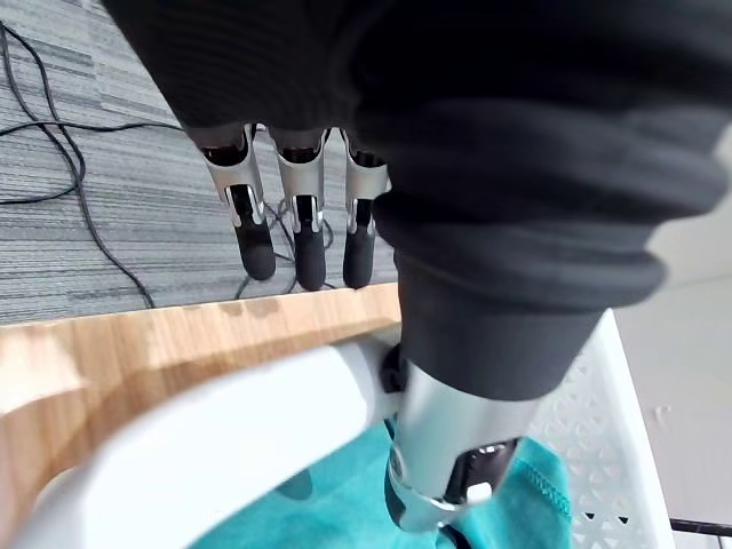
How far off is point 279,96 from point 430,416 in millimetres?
70

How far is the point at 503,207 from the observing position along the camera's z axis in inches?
1.98

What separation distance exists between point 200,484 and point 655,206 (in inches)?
3.85

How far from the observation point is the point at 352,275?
16.5 cm

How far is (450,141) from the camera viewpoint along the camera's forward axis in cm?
4.9

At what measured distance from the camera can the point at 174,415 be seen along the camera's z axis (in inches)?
2.96

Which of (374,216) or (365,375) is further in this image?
(365,375)

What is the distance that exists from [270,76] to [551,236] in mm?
52

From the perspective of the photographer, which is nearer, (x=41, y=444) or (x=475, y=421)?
(x=475, y=421)

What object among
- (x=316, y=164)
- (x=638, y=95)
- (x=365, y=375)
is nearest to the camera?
(x=638, y=95)

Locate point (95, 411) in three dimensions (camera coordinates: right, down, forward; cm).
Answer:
(-9.6, 4.4, 11.9)

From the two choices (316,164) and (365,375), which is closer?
(365,375)

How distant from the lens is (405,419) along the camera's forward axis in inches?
3.21

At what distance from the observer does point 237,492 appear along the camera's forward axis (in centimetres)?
7.8

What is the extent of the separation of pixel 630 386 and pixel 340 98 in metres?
0.205

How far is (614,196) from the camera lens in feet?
0.151

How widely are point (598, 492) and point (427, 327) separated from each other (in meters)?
0.199

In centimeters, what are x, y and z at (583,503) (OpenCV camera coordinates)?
(11.8, 12.4, 19.5)

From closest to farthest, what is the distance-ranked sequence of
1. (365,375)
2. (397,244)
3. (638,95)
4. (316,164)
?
1. (638,95)
2. (397,244)
3. (365,375)
4. (316,164)

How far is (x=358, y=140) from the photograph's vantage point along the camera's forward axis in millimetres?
62

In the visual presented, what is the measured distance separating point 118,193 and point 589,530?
754 mm

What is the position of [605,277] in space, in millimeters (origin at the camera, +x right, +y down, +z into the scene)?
(36, -1, 54)

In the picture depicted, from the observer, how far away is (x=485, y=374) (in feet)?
0.210
